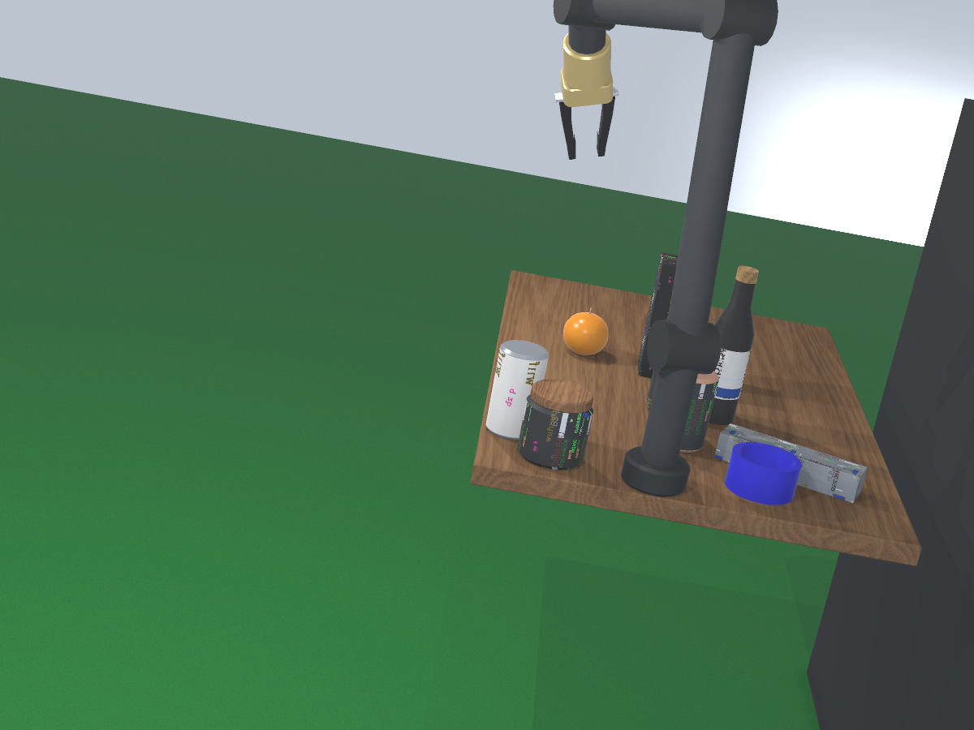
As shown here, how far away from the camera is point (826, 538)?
6.723 ft

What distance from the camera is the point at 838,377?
263.1 centimetres

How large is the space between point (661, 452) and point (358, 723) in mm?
937

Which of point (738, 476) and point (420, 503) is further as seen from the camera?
point (420, 503)

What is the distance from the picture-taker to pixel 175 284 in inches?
183.34

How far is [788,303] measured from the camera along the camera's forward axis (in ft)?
18.266

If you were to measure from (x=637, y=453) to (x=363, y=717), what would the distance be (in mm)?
904

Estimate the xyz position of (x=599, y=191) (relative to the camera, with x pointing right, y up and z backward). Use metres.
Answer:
(0.470, 0.725, -6.665)

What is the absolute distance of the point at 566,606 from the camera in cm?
322.1

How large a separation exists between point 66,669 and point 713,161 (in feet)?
4.814

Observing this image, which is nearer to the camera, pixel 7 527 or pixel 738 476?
pixel 738 476

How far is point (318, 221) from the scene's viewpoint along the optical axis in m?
5.525

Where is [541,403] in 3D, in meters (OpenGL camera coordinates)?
(0.070, -0.050, -2.050)

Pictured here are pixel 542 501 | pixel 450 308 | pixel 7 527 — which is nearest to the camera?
pixel 7 527

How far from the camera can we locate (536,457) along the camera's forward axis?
6.781 feet

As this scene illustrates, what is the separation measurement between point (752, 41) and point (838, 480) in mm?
606

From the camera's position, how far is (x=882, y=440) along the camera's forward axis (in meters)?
2.874
